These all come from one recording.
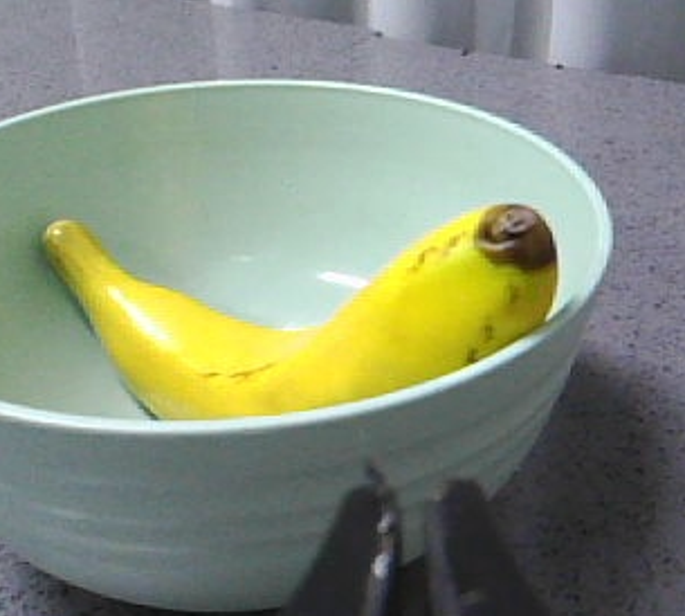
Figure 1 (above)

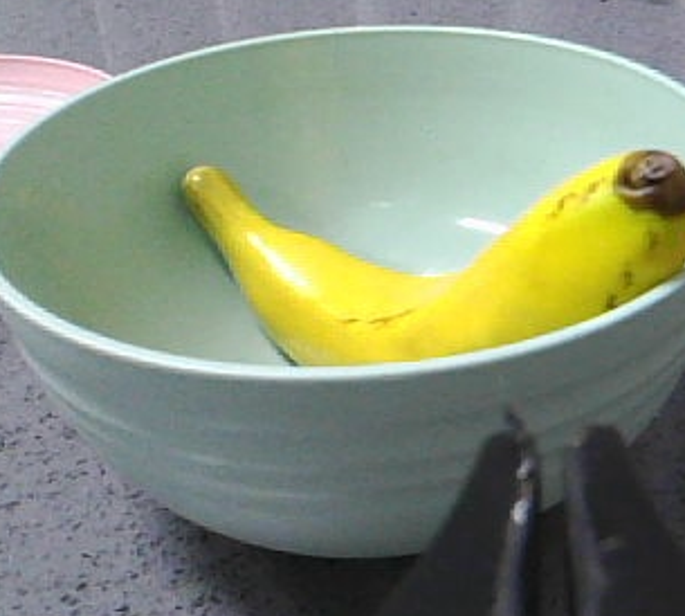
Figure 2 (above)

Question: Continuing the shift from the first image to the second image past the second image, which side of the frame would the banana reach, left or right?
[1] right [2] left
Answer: 1

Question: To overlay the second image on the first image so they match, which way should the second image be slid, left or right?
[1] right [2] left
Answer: 2

